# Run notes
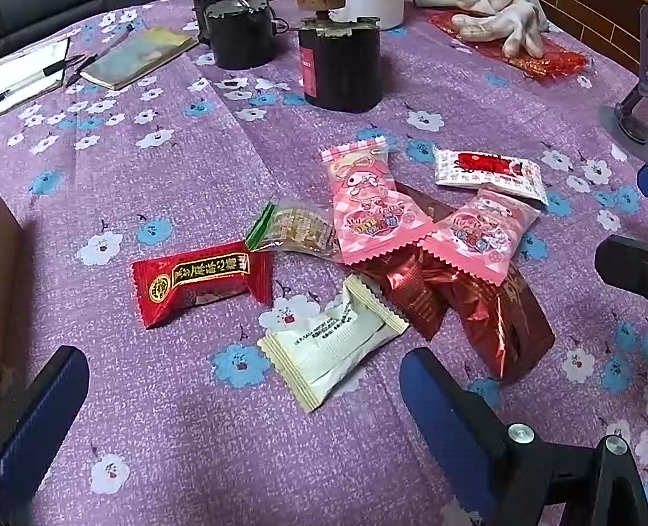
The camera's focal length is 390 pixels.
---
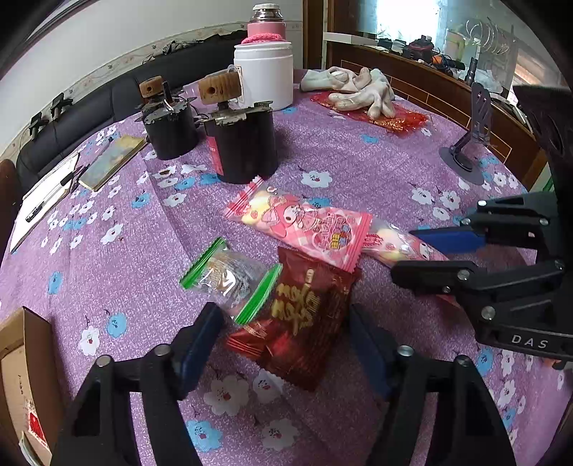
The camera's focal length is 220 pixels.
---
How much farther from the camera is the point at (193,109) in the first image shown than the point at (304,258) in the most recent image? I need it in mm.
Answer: 146 mm
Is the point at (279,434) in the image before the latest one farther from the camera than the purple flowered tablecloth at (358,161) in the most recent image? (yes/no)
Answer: no
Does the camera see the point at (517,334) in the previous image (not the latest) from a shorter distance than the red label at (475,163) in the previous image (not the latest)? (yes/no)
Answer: yes
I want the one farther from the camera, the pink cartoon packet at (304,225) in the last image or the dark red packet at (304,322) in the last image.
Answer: the pink cartoon packet
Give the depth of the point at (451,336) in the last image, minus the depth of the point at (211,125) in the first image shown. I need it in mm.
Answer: -143 mm
